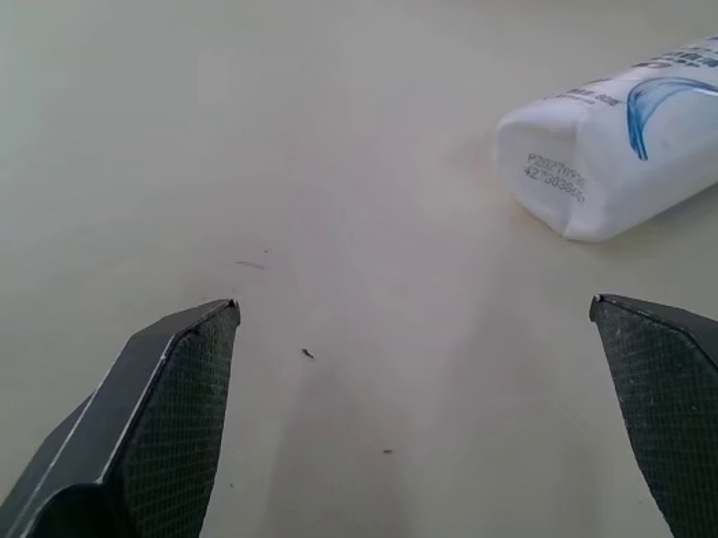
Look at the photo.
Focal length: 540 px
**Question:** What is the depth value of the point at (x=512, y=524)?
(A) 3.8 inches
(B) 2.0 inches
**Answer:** (A)

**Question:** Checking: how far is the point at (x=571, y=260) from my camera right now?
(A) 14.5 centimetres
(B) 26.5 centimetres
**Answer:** (A)

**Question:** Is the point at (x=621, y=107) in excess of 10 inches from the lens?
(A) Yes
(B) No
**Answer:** (B)

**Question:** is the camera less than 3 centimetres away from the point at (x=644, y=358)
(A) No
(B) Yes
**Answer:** (A)

